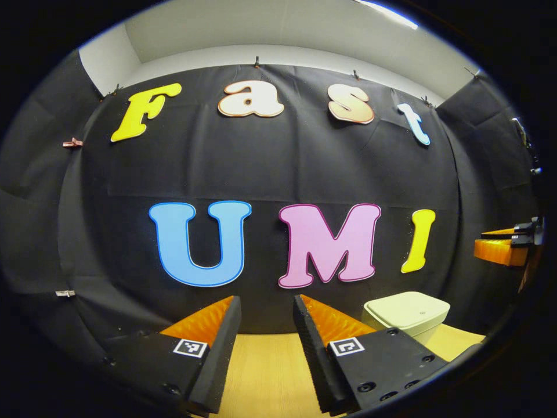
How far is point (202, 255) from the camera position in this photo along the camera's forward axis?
20.57 inches

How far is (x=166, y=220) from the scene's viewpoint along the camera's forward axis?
20.00 inches

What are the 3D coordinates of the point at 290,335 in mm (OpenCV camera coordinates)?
(64, 586, 591)

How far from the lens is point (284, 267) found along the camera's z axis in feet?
1.83

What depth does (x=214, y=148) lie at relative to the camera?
1.810 ft

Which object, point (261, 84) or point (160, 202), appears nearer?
point (160, 202)

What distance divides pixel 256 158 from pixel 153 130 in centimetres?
42.7

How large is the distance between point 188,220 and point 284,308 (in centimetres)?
46.7

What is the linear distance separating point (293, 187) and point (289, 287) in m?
0.36

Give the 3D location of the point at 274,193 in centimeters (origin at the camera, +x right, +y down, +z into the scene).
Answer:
(-1.1, -5.4, 56.7)

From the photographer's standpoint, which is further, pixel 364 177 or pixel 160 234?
pixel 364 177

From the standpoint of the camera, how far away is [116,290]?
0.45 m

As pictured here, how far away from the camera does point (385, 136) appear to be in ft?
2.08

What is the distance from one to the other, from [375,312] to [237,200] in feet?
1.76

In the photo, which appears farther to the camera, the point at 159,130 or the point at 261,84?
the point at 261,84

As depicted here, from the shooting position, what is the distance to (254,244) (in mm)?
549

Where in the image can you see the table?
[267, 377]

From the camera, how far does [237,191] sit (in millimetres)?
552
